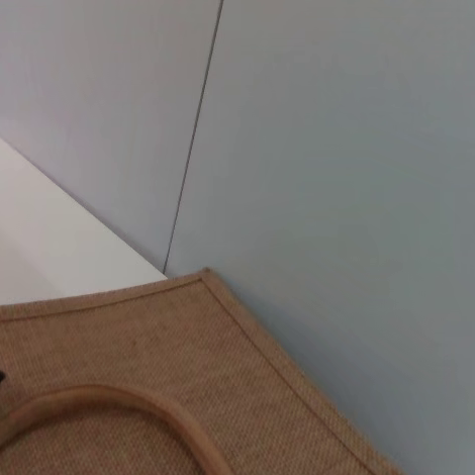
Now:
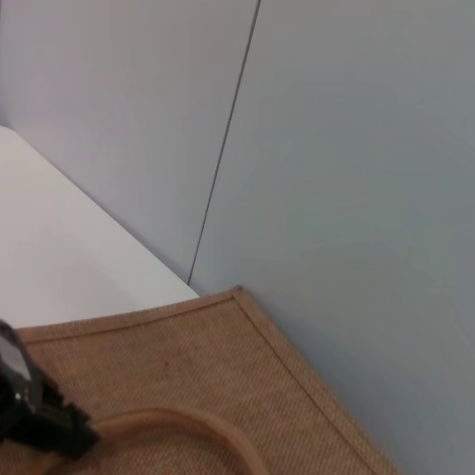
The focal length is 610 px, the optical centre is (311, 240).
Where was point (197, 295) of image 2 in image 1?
[165, 278]
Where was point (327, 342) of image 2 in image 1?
[296, 319]
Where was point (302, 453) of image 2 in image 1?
[270, 425]
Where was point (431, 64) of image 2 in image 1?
[392, 40]
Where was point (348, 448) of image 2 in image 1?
[315, 419]
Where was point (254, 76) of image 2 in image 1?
[219, 56]
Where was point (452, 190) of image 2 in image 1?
[414, 164]
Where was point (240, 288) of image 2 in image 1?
[207, 270]
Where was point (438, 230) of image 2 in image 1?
[401, 204]
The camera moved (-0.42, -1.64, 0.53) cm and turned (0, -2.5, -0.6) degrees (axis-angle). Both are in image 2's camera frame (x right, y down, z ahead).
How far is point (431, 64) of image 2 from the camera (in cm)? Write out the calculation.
Match in image 1: (392, 40)
Lens distortion: small
With the camera's turn undone = (392, 40) rotated by (0, 2.5, 0.6) degrees = (421, 40)
Shift in y = 40 − 64 = -24 px
Pixels from centre = 40 − 240 = -200 px
Depth = (focal length × move down − pixels from centre × move ahead) / shift = (610 × (-1.64) − (-200) × 0.53) / (-24) = (-1000.4 − (-106)) / (-24) = -894.4 / (-24) = 37.3 cm
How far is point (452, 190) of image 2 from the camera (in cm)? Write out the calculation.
Match in image 1: (414, 164)
Lens distortion: small
With the camera's turn undone = (414, 164) rotated by (0, 2.5, 0.6) degrees = (442, 165)
Shift in y = 165 − 190 = -25 px
Pixels from centre = 165 − 240 = -75 px
Depth = (focal length × move down − pixels from centre × move ahead) / shift = (610 × (-1.64) − (-75) × 0.53) / (-25) = (-1000.4 − (-39.75)) / (-25) = -960.65 / (-25) = 38.4 cm
